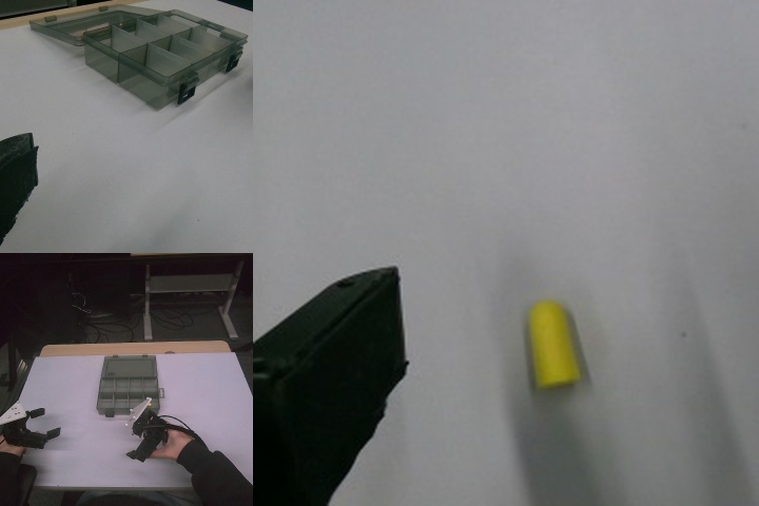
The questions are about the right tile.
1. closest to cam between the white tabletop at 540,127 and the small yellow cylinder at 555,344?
the small yellow cylinder
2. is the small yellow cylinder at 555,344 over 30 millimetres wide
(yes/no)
no
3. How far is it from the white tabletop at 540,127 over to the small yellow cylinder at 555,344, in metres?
0.08 metres
